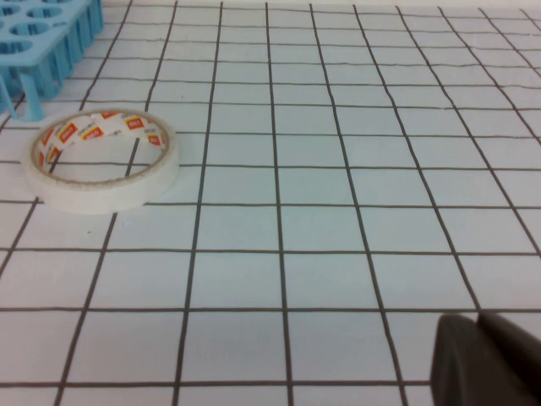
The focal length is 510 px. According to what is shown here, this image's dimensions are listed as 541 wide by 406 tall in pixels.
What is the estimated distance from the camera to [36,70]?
37.9 centimetres

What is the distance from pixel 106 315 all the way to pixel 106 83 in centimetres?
23.4

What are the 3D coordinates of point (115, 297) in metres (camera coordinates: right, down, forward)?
(-0.075, 0.045, 0.261)

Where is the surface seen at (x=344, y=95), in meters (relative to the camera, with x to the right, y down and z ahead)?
(0.067, -0.094, 0.425)

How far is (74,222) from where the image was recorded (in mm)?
299

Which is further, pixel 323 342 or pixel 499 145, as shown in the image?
pixel 499 145

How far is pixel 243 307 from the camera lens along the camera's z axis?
259 millimetres

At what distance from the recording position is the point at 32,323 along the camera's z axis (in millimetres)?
248

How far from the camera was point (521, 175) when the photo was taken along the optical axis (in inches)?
13.94

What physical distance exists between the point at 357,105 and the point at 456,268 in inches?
6.92

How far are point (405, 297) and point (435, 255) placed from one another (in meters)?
0.039

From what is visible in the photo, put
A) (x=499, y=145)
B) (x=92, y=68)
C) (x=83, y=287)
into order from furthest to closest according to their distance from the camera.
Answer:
1. (x=92, y=68)
2. (x=499, y=145)
3. (x=83, y=287)

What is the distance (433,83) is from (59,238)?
331 mm

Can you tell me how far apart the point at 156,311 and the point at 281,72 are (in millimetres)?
269

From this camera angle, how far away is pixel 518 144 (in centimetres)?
38.3

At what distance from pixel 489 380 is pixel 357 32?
0.484 m

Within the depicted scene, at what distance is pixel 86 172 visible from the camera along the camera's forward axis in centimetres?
33.2

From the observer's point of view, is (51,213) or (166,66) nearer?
(51,213)

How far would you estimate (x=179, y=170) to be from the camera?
0.340 meters

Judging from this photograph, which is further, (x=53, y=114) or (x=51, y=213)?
(x=53, y=114)

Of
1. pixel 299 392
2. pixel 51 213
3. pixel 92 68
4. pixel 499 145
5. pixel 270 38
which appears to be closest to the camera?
pixel 299 392

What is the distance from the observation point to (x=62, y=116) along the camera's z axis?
381mm

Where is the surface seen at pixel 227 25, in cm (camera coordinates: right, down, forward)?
(-3.6, -18.4, 51.6)
